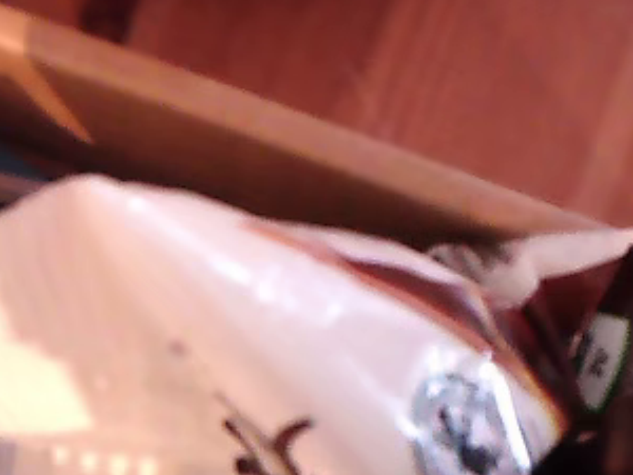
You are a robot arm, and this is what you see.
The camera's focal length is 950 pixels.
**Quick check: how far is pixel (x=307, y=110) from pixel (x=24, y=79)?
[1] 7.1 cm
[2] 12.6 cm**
[1] 7.1 cm

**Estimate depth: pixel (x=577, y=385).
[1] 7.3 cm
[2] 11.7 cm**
[2] 11.7 cm

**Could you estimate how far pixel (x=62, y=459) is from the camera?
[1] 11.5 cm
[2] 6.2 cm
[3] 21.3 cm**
[1] 11.5 cm

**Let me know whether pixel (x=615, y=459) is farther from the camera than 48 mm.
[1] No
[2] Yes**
[2] Yes

